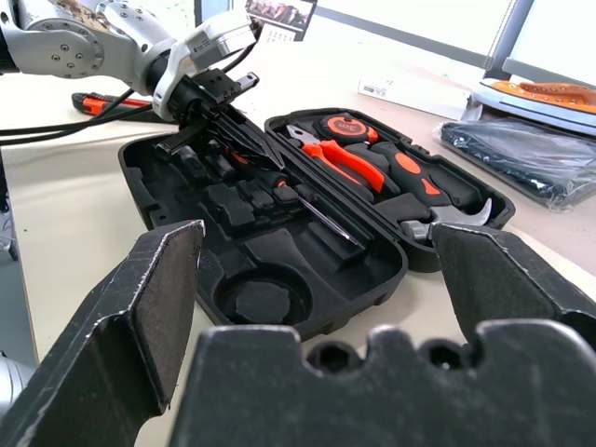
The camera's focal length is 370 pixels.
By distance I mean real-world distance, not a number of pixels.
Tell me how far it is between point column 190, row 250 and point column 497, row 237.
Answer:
Estimated: 7.0 cm.
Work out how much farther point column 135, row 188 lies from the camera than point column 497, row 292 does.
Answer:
About 20.0 cm.
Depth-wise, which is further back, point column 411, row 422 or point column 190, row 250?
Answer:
Point column 190, row 250 is the farther one.
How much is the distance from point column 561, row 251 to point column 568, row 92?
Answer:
Around 33.9 cm, point to point.
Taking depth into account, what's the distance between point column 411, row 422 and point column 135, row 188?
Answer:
approx 27.0 cm
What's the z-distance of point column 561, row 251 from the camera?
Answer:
33.1 cm or so.
